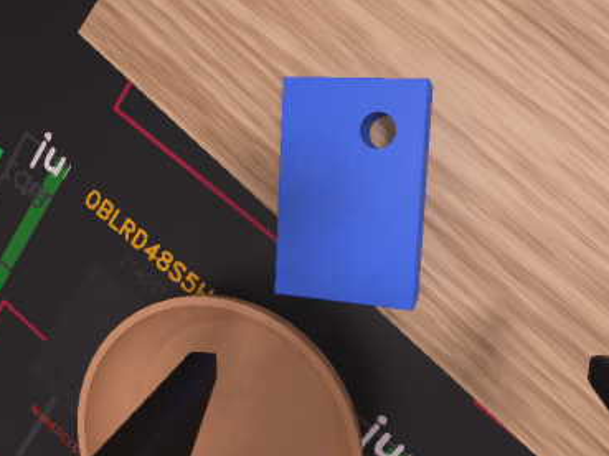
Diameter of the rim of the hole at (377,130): 1.2 cm
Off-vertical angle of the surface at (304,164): 90°
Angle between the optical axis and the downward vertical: 20°
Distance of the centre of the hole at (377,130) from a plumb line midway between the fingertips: 6.2 cm
